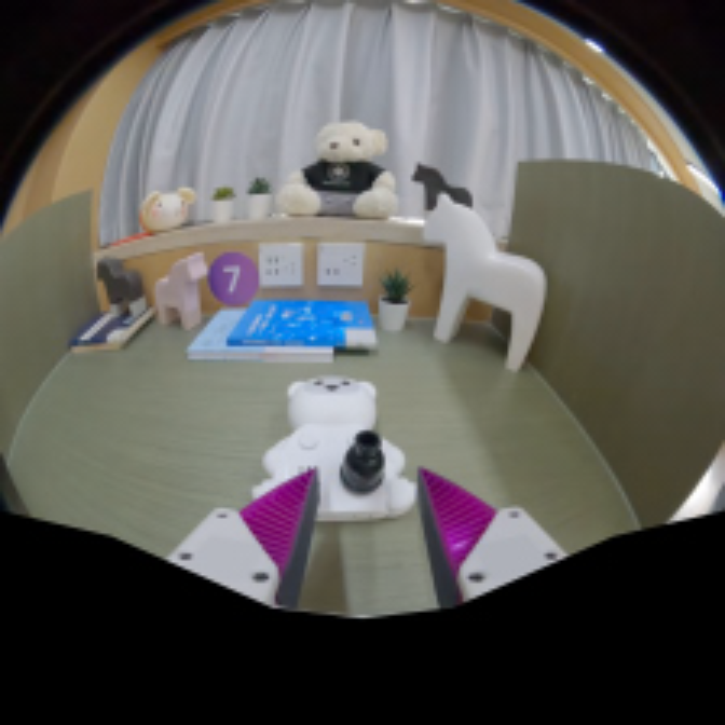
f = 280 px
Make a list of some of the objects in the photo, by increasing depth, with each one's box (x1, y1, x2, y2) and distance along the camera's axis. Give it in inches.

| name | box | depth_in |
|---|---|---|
| black cylindrical plastic part | [340, 430, 385, 492] | 7.2 |
| white bear-shaped object | [252, 375, 418, 521] | 10.0 |
| white horse figurine | [424, 194, 547, 372] | 16.3 |
| light blue book | [188, 307, 333, 362] | 16.6 |
| white bear-shaped object | [139, 188, 197, 233] | 18.1 |
| pink horse figurine | [155, 252, 207, 330] | 18.1 |
| blue book | [227, 301, 375, 350] | 18.3 |
| white bear-shaped object | [275, 120, 398, 220] | 19.6 |
| white electrical outlet | [259, 243, 304, 288] | 20.1 |
| small potted plant | [379, 269, 414, 330] | 20.1 |
| black horse figurine | [411, 162, 473, 210] | 20.2 |
| small potted plant | [246, 178, 272, 220] | 20.3 |
| white electrical outlet | [317, 243, 366, 288] | 20.4 |
| purple round number sign | [207, 252, 259, 307] | 20.5 |
| small potted plant | [214, 188, 236, 223] | 21.3 |

